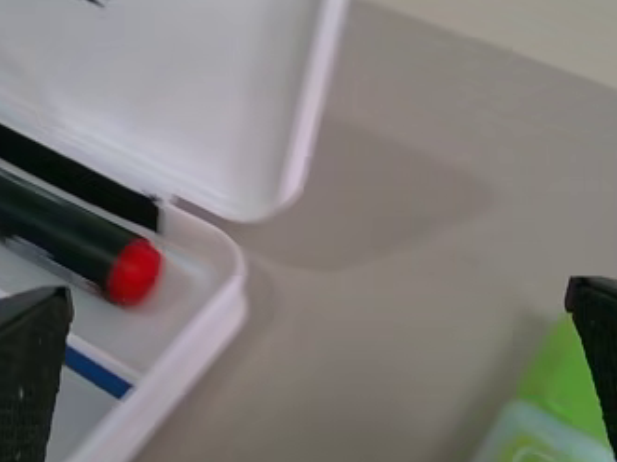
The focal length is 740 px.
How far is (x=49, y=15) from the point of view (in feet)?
0.626

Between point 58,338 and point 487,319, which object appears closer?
point 58,338

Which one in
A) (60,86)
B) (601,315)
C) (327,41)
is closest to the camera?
(601,315)

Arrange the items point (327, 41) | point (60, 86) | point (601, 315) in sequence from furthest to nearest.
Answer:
point (60, 86), point (327, 41), point (601, 315)

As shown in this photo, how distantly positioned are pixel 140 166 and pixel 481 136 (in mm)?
118

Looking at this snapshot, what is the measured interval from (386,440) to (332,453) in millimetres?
13

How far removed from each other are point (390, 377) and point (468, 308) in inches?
1.27

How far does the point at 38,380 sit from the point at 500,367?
12.3 centimetres

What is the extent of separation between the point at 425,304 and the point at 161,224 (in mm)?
72

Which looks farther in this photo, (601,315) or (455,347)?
(455,347)

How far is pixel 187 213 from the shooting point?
189mm

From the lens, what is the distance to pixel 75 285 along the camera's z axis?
0.608 ft

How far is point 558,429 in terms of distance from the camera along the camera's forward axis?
15.4 cm

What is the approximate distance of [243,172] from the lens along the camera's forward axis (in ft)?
0.601

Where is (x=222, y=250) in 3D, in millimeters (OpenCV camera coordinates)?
(-22, 5, 189)

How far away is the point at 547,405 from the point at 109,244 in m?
0.107

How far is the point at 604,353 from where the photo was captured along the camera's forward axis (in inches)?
3.76

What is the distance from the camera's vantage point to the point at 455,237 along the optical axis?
8.37 inches

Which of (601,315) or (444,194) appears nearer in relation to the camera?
(601,315)

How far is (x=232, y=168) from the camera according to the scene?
18.4cm

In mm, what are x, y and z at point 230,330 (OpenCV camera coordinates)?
(-19, 25, 180)

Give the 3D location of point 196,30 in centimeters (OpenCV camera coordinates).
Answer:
(-2.6, -4.7, 17.3)

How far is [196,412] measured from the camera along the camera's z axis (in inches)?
6.45
